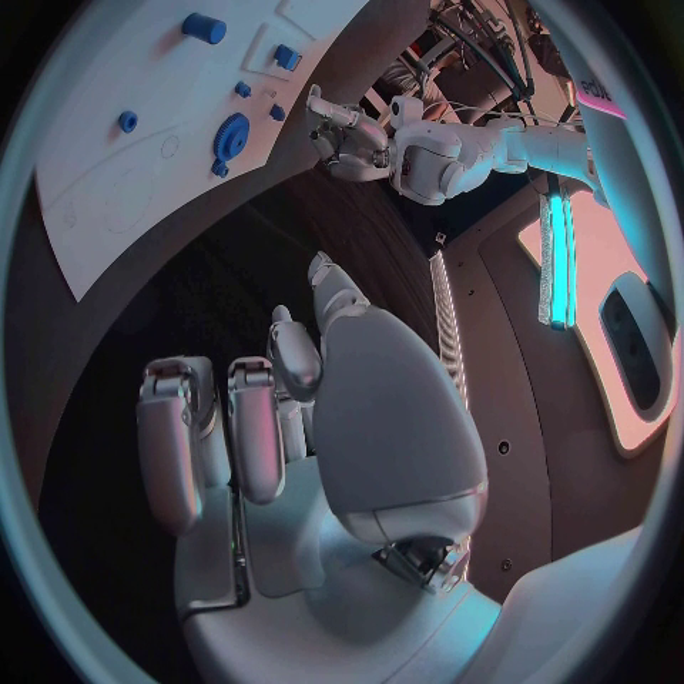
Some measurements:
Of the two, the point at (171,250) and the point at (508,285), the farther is the point at (508,285).
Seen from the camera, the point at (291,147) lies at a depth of 0.4 metres.
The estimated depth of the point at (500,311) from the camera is 1.4 metres.
